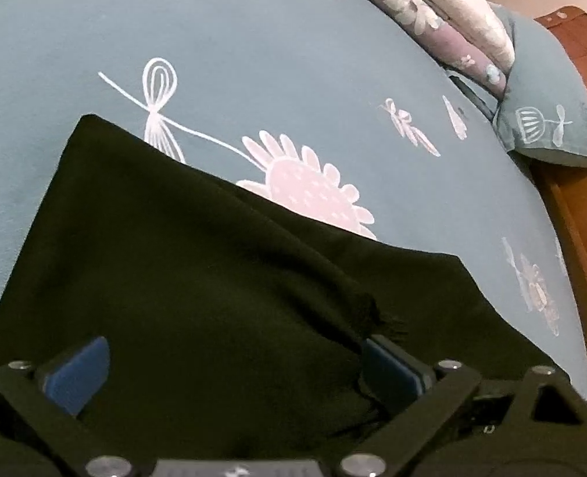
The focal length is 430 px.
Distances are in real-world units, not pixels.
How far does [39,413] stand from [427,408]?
79 mm

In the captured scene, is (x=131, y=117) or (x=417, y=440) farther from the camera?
(x=131, y=117)

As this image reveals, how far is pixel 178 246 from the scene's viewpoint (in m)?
0.224

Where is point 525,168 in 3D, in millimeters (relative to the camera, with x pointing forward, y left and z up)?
(1136, -690, 203)

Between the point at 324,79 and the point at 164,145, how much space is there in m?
0.281

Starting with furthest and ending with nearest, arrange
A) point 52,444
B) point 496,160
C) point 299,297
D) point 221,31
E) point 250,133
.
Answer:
1. point 496,160
2. point 221,31
3. point 250,133
4. point 299,297
5. point 52,444

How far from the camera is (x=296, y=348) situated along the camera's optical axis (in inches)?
9.24

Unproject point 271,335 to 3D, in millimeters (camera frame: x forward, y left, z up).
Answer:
(232, 11, -53)

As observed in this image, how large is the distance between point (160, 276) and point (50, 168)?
84 millimetres

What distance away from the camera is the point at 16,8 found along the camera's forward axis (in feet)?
0.751

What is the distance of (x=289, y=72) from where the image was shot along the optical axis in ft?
1.428

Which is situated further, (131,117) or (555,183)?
(555,183)

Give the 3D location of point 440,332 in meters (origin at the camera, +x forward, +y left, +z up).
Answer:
(0.368, -0.134, -0.083)

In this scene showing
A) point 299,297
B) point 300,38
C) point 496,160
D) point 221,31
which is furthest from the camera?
point 496,160

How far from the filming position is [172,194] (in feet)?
0.741

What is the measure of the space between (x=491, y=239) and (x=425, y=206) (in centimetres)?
20.5

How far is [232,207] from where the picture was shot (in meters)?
0.243

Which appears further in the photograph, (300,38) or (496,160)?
(496,160)

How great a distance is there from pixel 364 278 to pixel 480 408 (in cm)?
23.4

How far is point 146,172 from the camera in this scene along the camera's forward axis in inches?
8.62

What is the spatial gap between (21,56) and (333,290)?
25.0 cm

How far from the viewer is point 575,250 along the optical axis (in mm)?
974

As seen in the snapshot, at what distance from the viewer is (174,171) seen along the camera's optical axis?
0.229 meters
